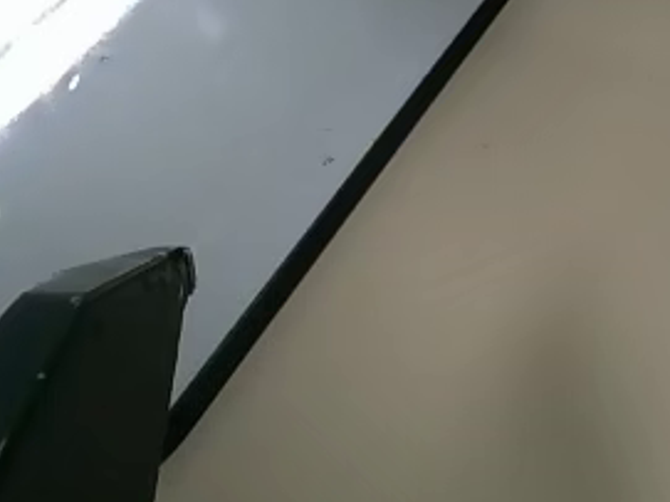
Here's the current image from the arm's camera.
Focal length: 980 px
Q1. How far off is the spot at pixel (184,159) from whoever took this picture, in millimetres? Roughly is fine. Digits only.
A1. 168

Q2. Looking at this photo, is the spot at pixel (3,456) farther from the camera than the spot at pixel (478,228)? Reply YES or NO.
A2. NO.

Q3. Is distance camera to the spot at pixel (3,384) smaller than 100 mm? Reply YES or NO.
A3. YES.

